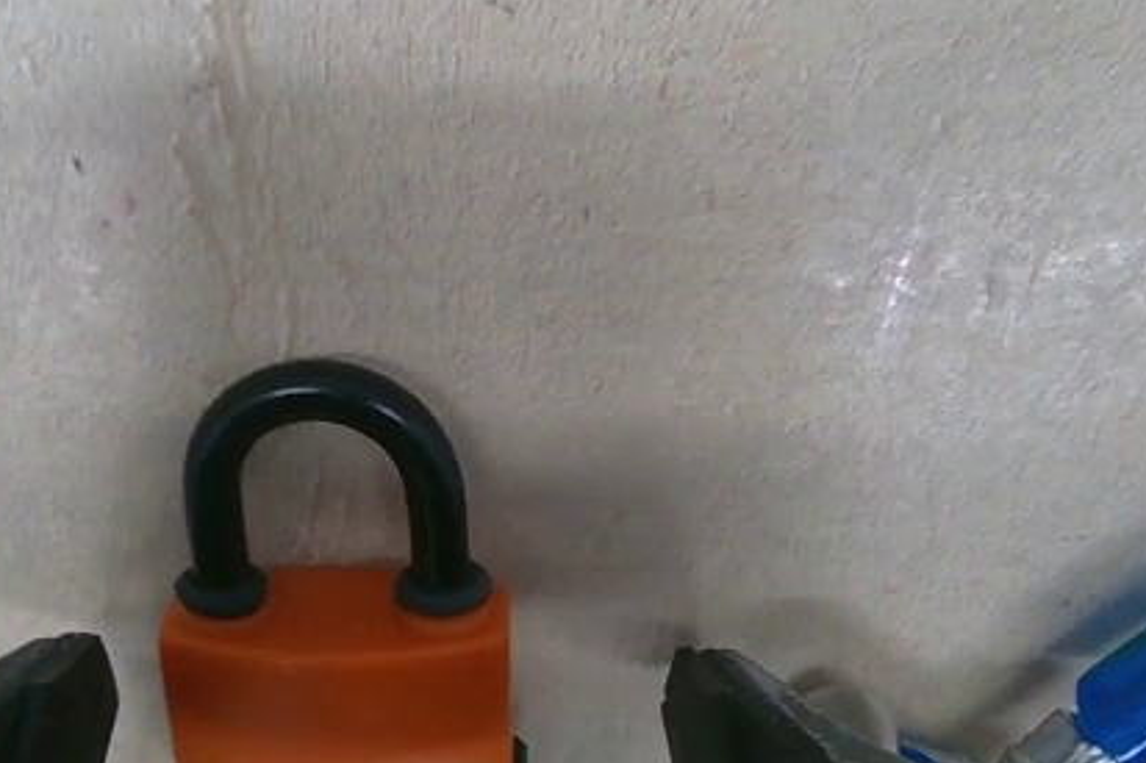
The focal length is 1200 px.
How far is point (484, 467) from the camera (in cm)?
14.3
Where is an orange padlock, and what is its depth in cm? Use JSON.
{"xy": [337, 667], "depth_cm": 13.8}
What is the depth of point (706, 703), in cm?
12.7
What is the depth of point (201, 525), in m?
0.141
